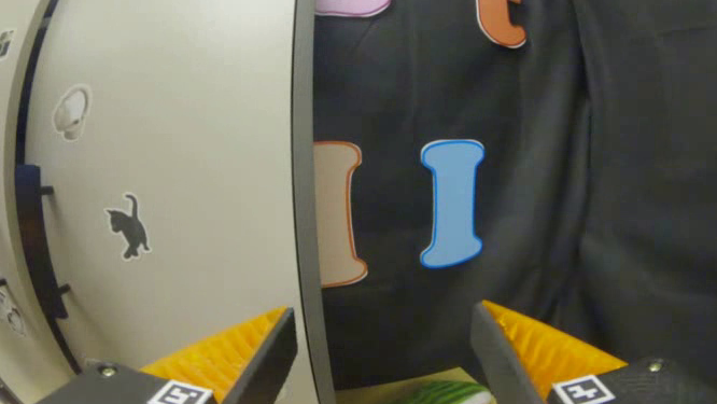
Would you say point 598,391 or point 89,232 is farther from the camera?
Point 89,232
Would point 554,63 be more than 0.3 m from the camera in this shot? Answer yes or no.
Yes
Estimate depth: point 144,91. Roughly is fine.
0.22 m
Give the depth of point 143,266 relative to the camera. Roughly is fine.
0.24 m
